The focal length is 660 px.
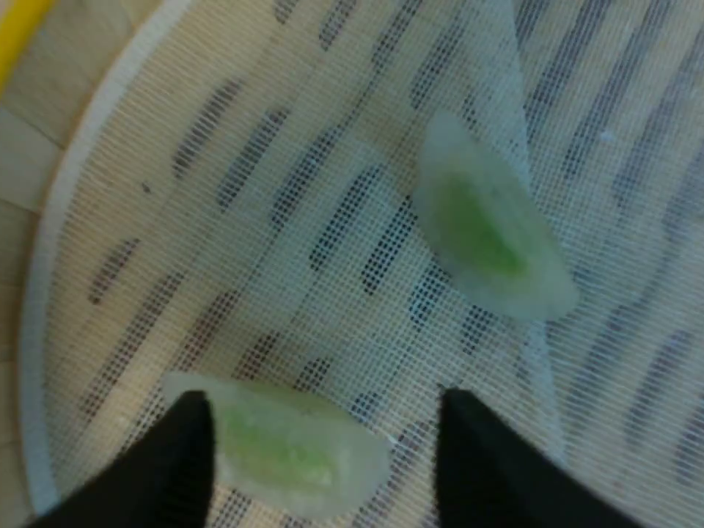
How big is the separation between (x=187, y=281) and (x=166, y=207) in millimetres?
18

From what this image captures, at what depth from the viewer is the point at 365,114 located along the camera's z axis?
0.522 ft

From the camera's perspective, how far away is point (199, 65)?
15.7 centimetres

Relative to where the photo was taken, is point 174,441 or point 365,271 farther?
point 365,271

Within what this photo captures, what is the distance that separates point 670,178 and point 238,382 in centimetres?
10.8

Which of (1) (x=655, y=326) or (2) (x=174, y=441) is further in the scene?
(1) (x=655, y=326)

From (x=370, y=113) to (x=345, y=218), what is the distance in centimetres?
2.6

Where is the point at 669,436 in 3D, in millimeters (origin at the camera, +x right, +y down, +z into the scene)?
(68, 37, 147)

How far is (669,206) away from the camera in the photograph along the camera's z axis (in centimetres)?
15.5

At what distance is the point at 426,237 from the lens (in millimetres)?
154

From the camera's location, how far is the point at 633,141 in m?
0.157

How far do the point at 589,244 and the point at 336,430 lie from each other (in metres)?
0.071

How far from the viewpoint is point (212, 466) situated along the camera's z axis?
115mm

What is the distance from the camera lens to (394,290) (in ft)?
0.504

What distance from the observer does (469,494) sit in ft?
0.321

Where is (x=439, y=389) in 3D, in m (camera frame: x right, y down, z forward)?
(0.020, 0.028, 0.150)

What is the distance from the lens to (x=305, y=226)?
6.07 inches

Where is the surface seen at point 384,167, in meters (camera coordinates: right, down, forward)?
(0.008, -0.023, 0.157)

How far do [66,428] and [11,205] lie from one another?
0.050 meters

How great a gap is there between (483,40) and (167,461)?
4.86 inches
